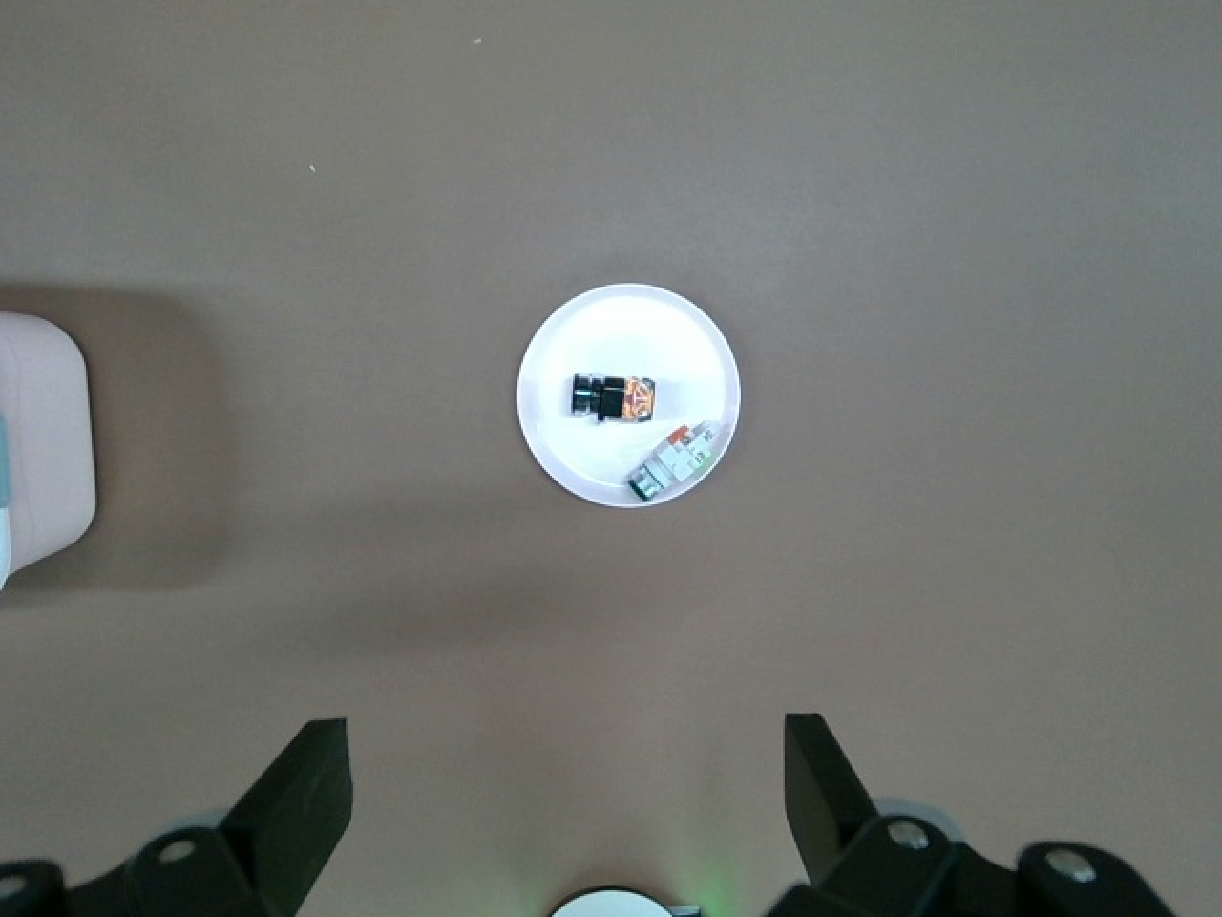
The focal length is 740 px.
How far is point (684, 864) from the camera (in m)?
0.692
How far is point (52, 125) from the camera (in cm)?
58.7
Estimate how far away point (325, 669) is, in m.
0.658
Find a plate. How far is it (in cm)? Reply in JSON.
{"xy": [621, 329], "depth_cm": 61.5}
